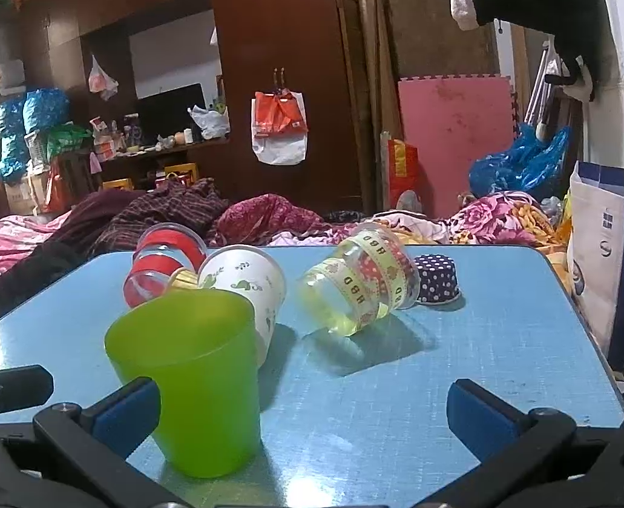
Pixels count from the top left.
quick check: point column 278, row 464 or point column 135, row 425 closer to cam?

point column 135, row 425

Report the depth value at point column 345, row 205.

263.1 cm

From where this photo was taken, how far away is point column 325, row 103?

245.9 cm

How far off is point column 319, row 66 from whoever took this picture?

239.2 cm

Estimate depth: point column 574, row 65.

109.6 cm

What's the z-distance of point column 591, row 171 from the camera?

79.2 cm

